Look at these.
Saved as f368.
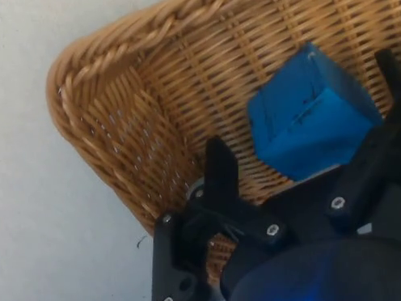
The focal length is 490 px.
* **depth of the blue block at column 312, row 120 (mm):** 230
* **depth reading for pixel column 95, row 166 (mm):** 252
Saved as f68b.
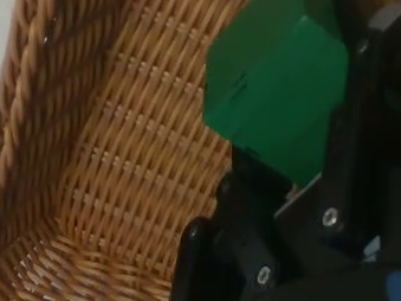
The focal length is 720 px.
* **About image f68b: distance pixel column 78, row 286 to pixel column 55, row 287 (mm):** 12
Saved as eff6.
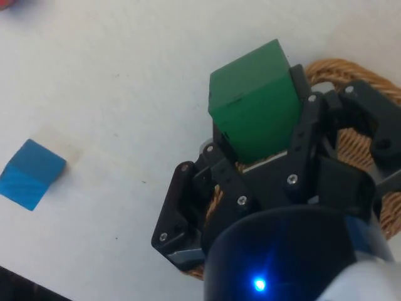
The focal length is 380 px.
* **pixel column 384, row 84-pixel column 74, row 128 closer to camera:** pixel column 384, row 84
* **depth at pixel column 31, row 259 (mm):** 575
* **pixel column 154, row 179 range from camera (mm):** 463
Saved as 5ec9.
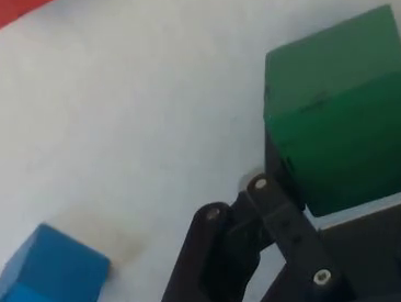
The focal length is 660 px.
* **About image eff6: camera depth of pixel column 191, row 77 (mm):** 384
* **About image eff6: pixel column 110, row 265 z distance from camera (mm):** 565
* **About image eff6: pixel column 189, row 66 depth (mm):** 378
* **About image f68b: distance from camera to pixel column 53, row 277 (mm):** 368
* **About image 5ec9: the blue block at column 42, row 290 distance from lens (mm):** 378
